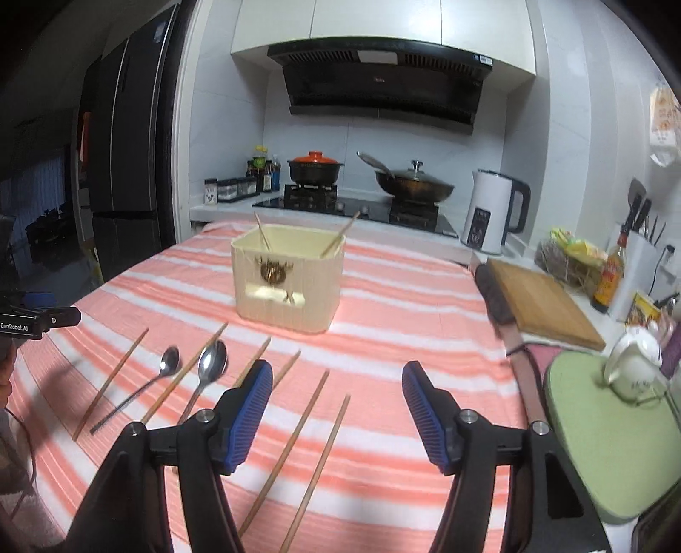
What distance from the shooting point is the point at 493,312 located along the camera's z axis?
0.442 meters

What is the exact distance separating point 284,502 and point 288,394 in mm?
135

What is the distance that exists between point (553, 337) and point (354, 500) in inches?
14.65

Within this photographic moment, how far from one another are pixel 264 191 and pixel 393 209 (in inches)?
27.19

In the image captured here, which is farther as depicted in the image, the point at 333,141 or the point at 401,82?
the point at 333,141

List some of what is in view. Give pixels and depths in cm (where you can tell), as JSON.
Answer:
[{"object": "teapot", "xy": [634, 370]}, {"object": "wooden cutting board", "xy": [545, 302], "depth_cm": 39.1}, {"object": "white kettle", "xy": [490, 213], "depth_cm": 62.6}]

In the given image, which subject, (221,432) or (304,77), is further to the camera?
(304,77)

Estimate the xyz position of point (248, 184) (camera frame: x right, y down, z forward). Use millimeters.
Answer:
(-405, -506, 1084)

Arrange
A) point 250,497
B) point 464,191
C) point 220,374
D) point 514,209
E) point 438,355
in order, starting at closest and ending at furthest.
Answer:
point 250,497 → point 220,374 → point 438,355 → point 514,209 → point 464,191

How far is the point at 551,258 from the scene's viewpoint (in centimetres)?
58.6

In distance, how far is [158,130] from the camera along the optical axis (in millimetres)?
676

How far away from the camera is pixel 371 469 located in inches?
8.39

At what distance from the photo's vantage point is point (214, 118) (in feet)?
2.733

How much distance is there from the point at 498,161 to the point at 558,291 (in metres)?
0.877

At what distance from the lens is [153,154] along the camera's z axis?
2.456ft

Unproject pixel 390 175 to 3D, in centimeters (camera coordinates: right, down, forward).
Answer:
(18.5, -40.3, 81.2)

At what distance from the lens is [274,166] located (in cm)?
121.5

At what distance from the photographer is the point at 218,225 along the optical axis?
0.814 metres
